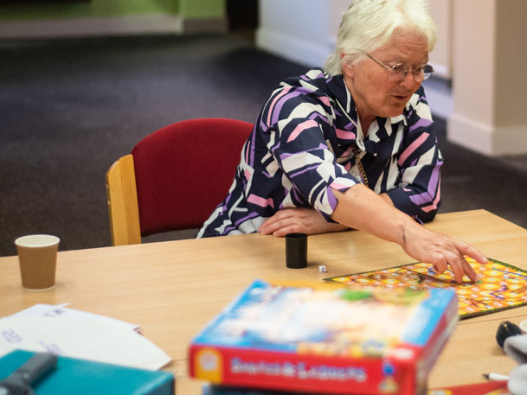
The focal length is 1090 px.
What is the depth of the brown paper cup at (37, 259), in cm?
198.6
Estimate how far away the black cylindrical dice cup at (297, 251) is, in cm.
216.4
